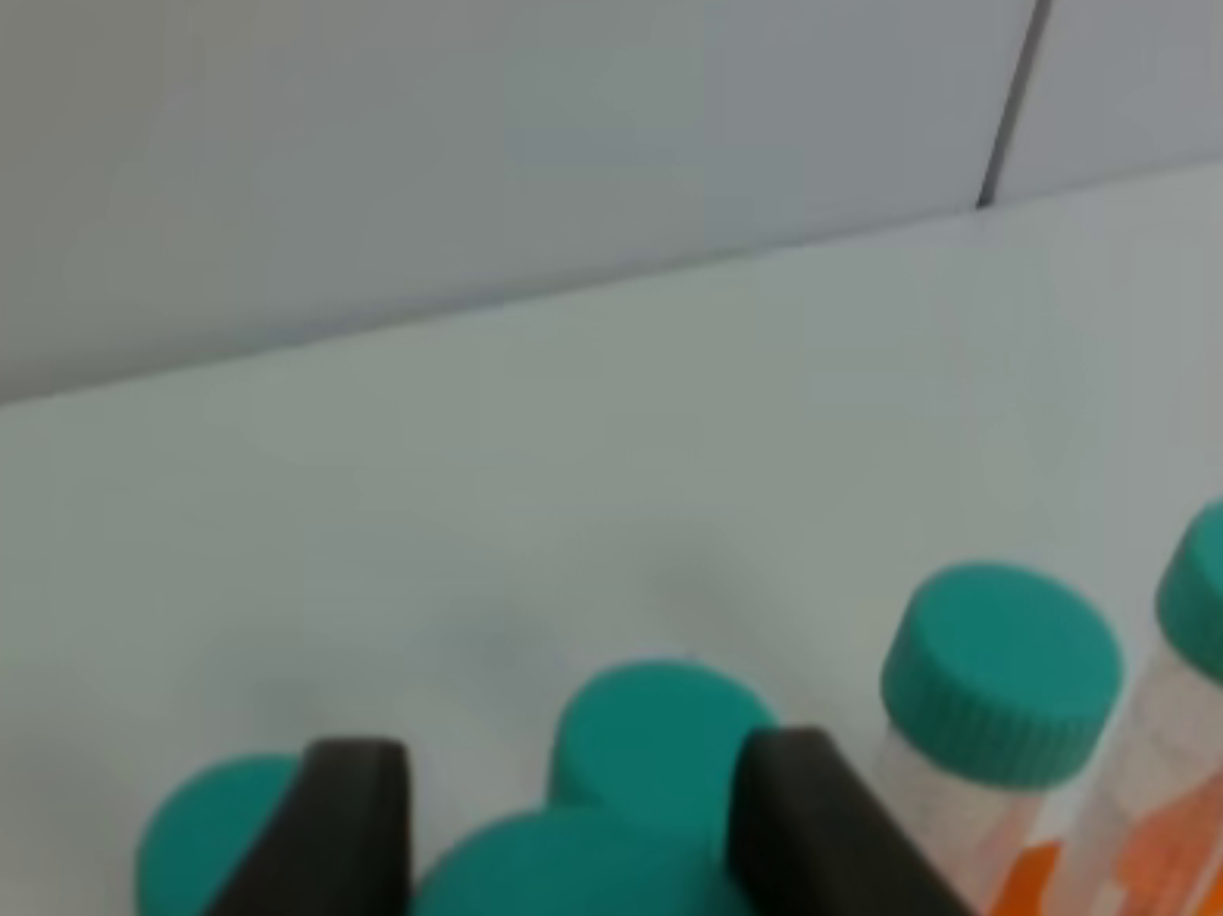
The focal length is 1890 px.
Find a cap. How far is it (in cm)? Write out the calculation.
Location: (999, 679)
Opposite edges: (898, 627), (1102, 722)
Size in pixels = sqrt((1102 - 898)^2 + (722 - 627)^2) = 225 px
Physical size ≈ 1.8 cm
Distance from the camera = focal length * physical size / size in pixels = 1890 * 1.8 / 225 = 15.1 cm
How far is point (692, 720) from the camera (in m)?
0.14
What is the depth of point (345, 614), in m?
0.28
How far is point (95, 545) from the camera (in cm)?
28.8
